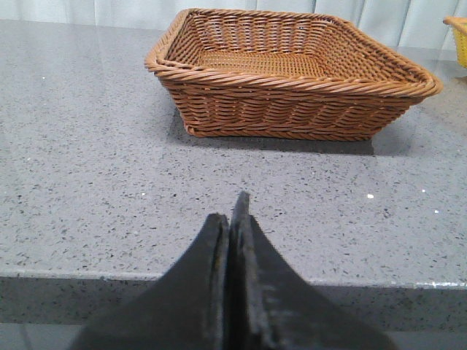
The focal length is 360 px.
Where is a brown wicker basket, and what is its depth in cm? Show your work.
Pixel: (292, 102)
Opposite edges: (148, 71), (439, 79)
Size in pixels = sqrt((439 - 148)**2 + (79 - 71)**2) = 291 px
Real size ~ 23.2 cm
Distance from the camera = focal length * real size / size in pixels = 360 * 23.2 / 291 = 28.7 cm
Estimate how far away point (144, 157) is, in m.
0.282
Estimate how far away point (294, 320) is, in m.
0.060
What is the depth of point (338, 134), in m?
0.319
